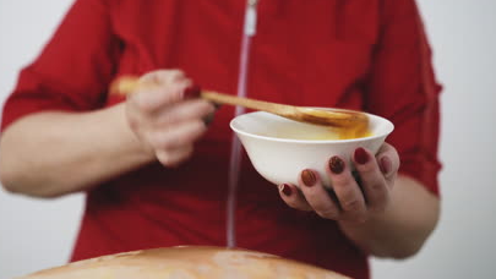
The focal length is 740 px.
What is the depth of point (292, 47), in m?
0.918
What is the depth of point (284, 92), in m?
0.891
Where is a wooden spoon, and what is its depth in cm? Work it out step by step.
Pixel: (293, 113)
Endpoints: (112, 83), (366, 125)
Size in the image = √((366 − 112)² + (125 − 83)²) = 257 px
Actual size ≈ 22.3 cm
Distance = focal length × actual size ÷ size in the image = 740 × 22.3 ÷ 257 = 64.2 cm
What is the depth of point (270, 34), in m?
0.915
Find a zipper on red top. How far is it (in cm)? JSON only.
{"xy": [239, 109], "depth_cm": 85.7}
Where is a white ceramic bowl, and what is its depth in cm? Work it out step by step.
Pixel: (298, 145)
Endpoints: (243, 145), (383, 141)
Size in the image = √((383 − 243)² + (145 − 141)²) = 140 px
Actual size ≈ 11.4 cm
Distance = focal length × actual size ÷ size in the image = 740 × 11.4 ÷ 140 = 60.3 cm
